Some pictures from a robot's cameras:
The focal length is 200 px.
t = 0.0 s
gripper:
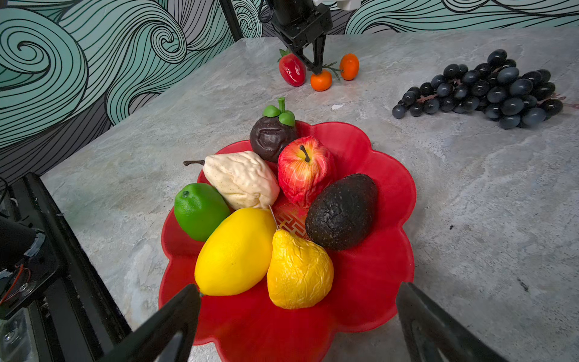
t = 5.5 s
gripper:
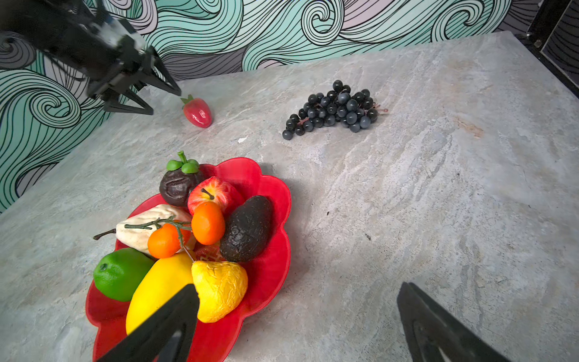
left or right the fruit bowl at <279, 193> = left
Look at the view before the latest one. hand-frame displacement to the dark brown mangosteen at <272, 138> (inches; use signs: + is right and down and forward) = -1.0, -0.8, +6.6
